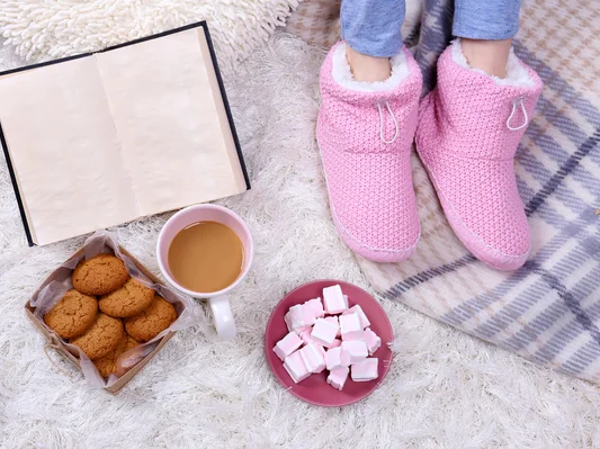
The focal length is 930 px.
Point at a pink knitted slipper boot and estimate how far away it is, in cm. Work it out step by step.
Position in the image: (480, 153)
Endpoints: (457, 41), (491, 266)
Span in pixels = √((491 − 457)² + (266 − 41)²) = 228 px
Real span ≈ 25.3 cm
Distance = focal length × real span ÷ span in pixels = 930 × 25.3 ÷ 228 = 103.2 cm
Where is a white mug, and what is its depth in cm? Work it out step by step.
Position in the image: (218, 295)
Endpoints: (194, 206), (230, 338)
Span in pixels = √((230 − 194)² + (338 − 206)²) = 137 px
Real span ≈ 14.5 cm
Distance = focal length × real span ÷ span in pixels = 930 × 14.5 ÷ 137 = 98.4 cm
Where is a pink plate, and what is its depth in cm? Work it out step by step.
Position in the image: (319, 380)
Endpoints: (319, 405), (341, 281)
Span in pixels = √((341 − 319)² + (405 − 281)²) = 126 px
Real span ≈ 13.9 cm
Distance = focal length × real span ÷ span in pixels = 930 × 13.9 ÷ 126 = 102.6 cm
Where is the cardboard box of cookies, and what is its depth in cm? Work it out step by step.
Position in the image: (106, 313)
Endpoints: (41, 284), (169, 338)
Span in pixels = √((169 − 41)² + (338 − 284)²) = 139 px
Real span ≈ 14.6 cm
Distance = focal length × real span ÷ span in pixels = 930 × 14.6 ÷ 139 = 97.7 cm
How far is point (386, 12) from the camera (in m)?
0.981
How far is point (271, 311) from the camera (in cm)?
104.7
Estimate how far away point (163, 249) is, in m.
0.983
